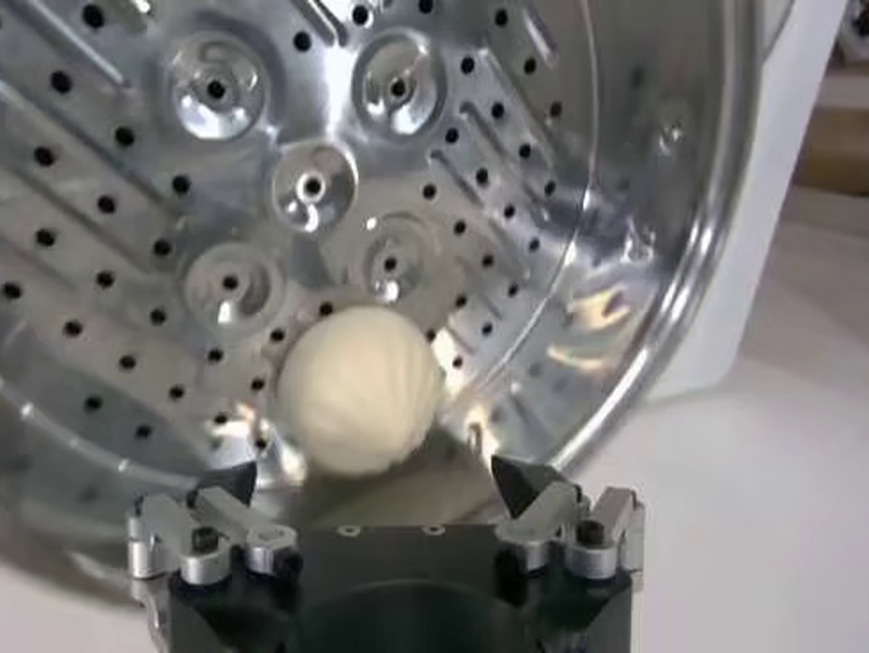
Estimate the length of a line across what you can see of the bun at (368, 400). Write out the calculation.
Actual size ≈ 6.5 cm
Opposite edges: (303, 335), (416, 448)
Size in pixels = √((416 - 303)² + (448 - 335)²) = 160 px
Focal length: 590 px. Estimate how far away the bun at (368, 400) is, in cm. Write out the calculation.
Depth = focal length · actual size / size in pixels = 590 · 6.5 / 160 = 24.0 cm
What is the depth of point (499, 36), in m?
0.24
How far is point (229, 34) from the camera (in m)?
0.20
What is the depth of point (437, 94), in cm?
23.7
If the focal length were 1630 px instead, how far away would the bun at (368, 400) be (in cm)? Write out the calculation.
Depth = focal length · actual size / size in pixels = 1630 · 6.5 / 160 = 66.2 cm
